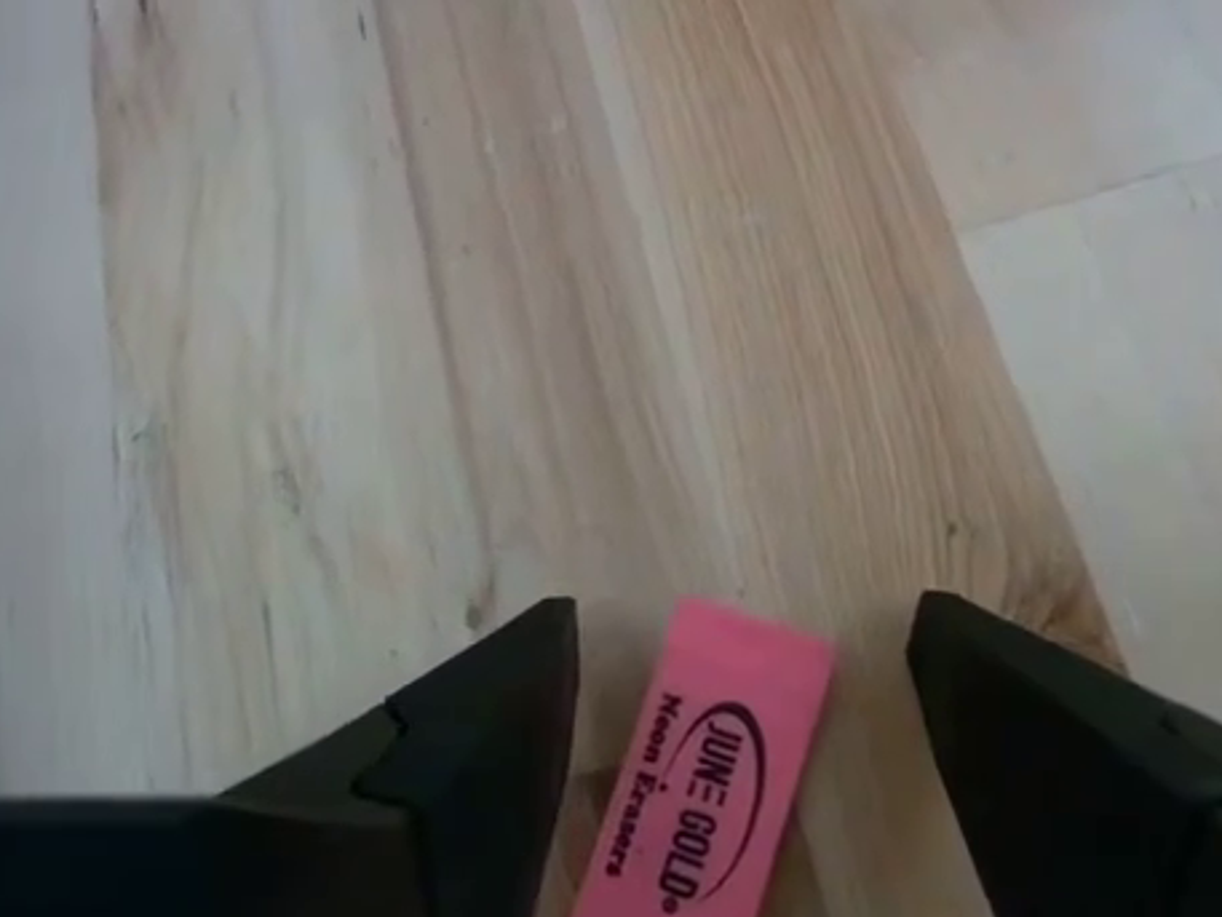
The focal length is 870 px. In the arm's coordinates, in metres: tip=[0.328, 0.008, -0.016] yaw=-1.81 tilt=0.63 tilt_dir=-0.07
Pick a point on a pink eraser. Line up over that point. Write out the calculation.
Pink eraser: pixel (701, 784)
Going straight down, the gripper lands at: (754, 641)
Error right in the image ≈ -0.005 m
Error up in the image ≈ -0.017 m
Image right, in the arm's axes = (cos(yaw), sin(yaw)) = (cos(-1.81), sin(-1.81)) = (-0.237, -0.972)
Image up, in the arm's axes = (-sin(yaw), cos(yaw)) = (0.972, -0.237)
Move = error right * image right + error up * image up = -0.005 * (-0.237, -0.972) + (-0.017) * (0.972, -0.237) = (-0.015, 0.009) m
Target = tip + move = (0.328, 0.008) + (-0.015, 0.009) = (0.313, 0.017) m
Distance to move = sqrt((-0.015)^2 + 0.009^2) = 0.017 m
Already lined up (within 0.02 m)? 0.017 < 0.02, so yes
